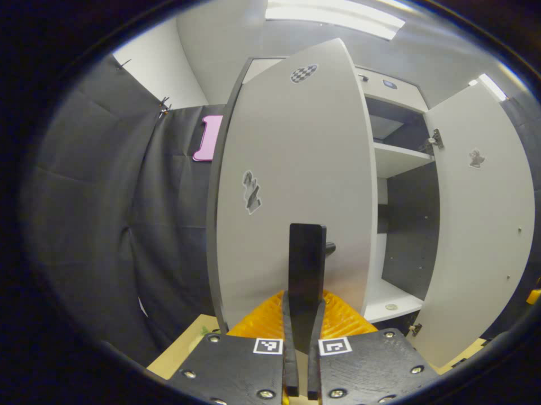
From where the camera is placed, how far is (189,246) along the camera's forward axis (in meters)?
0.809

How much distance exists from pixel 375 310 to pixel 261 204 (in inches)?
17.19

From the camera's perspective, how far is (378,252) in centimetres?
56.5

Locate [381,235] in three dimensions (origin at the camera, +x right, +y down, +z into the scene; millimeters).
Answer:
(410, 143, 567)

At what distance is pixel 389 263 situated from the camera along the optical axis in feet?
1.701

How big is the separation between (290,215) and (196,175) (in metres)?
0.796

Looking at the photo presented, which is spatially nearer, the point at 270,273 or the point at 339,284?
the point at 339,284

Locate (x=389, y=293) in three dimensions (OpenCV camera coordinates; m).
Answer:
(0.365, 0.337, 0.412)

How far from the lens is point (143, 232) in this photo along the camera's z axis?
0.772 m

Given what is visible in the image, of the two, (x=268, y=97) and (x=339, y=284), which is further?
(x=268, y=97)

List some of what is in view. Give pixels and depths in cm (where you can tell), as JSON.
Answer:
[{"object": "handle", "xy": [328, 247]}, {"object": "cabinet shelves", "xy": [398, 157], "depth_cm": 36.1}]

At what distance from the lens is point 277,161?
212 millimetres

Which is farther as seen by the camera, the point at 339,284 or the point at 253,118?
the point at 253,118

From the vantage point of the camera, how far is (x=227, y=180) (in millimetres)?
295

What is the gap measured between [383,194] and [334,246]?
0.574 m

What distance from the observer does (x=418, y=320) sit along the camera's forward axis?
0.263 metres

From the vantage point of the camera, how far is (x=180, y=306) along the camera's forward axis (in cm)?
78.7

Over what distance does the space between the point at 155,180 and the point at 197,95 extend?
72.36 inches
